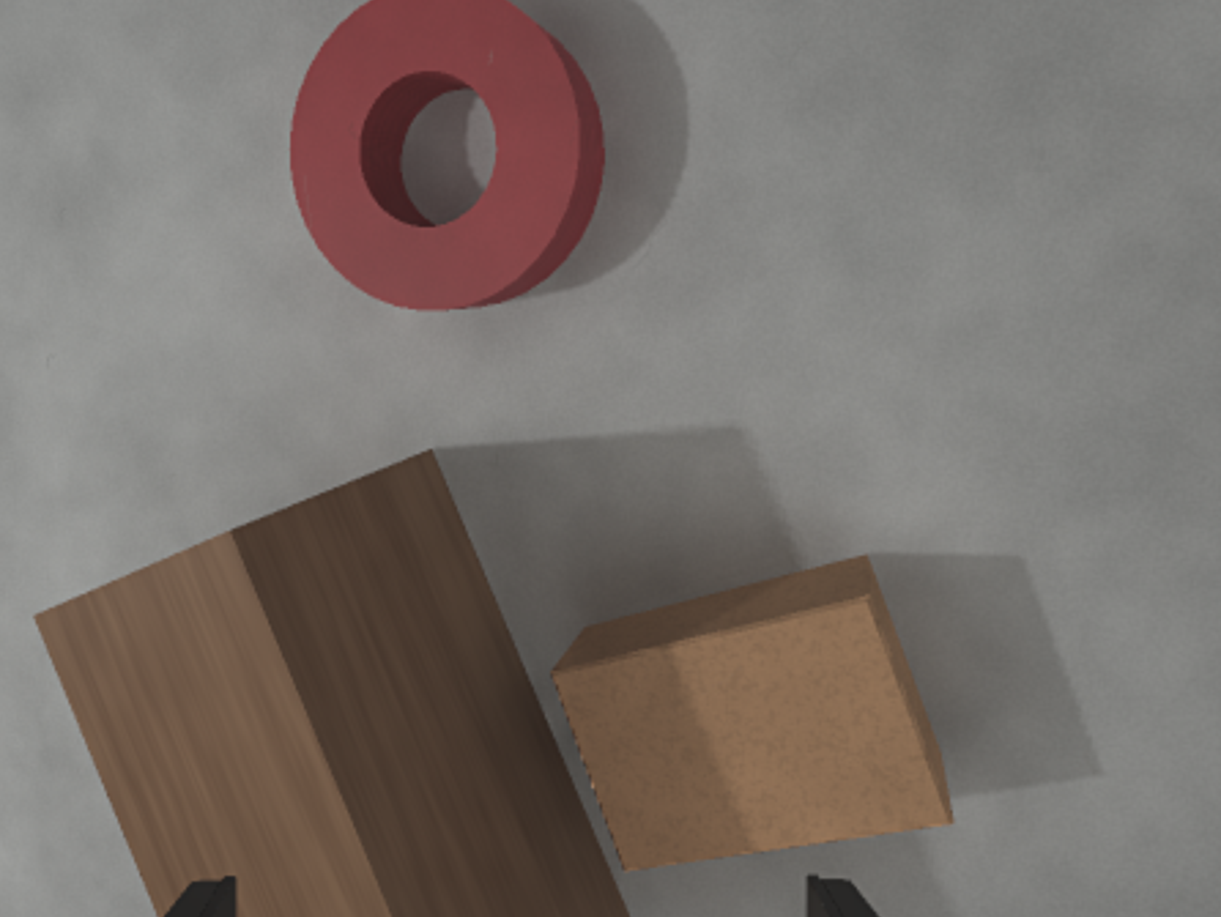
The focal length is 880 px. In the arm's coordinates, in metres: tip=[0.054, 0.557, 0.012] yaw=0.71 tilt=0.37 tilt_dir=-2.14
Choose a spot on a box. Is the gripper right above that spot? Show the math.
Box: at (754, 721)
Spot straight below the gripper: (691, 582)
Gap right in the image ≈ 0.018 m
Gap up in the image ≈ -0.016 m
Image right, in the arm's axes = (cos(yaw), sin(yaw)) = (cos(0.71), sin(0.71)) = (0.758, 0.652)
Image up, in the arm's axes = (-sin(yaw), cos(yaw)) = (-0.652, 0.758)
Move = gap right * image right + gap up * image up = 0.018 * (0.758, 0.652) + (-0.016) * (-0.652, 0.758) = (0.024, 0.000) m
Goal = tip + move = (0.054, 0.557) + (0.024, 0.000) = (0.078, 0.557) m
Length of the move = sqrt(0.024^2 + 0.000^2) = 0.024 m
Lined up (within 0.02 m)? 0.024 >= 0.02, so no
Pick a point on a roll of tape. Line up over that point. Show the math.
Roll of tape: at (379, 113)
Spot straight below the gripper: (691, 582)
Gap right in the image ≈ -0.069 m
Gap up in the image ≈ 0.103 m
Image right, in the arm's axes = (cos(yaw), sin(yaw)) = (cos(0.71), sin(0.71)) = (0.758, 0.652)
Image up, in the arm's axes = (-sin(yaw), cos(yaw)) = (-0.652, 0.758)
Move = gap right * image right + gap up * image up = -0.069 * (0.758, 0.652) + 0.103 * (-0.652, 0.758) = (-0.119, 0.033) m
Goal = tip + move = (0.054, 0.557) + (-0.119, 0.033) = (-0.065, 0.590) m
Length of the move = sqrt((-0.119)^2 + 0.033^2) = 0.123 m
Lined up before the move (within 0.02 m)? 0.123 >= 0.02, so no
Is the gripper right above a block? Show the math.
Block: at (349, 781)
Spot straight below the gripper: (691, 582)
Gap right in the image ≈ -0.044 m
Gap up in the image ≈ -0.016 m
Image right, in the arm's axes = (cos(yaw), sin(yaw)) = (cos(0.71), sin(0.71)) = (0.758, 0.652)
Image up, in the arm's axes = (-sin(yaw), cos(yaw)) = (-0.652, 0.758)
Move = gap right * image right + gap up * image up = -0.044 * (0.758, 0.652) + (-0.016) * (-0.652, 0.758) = (-0.023, -0.041) m
Goal = tip + move = (0.054, 0.557) + (-0.023, -0.041) = (0.031, 0.516) m
Length of the move = sqrt((-0.023)^2 + (-0.041)^2) = 0.047 m
Lined up (within 0.02 m)? 0.047 >= 0.02, so no
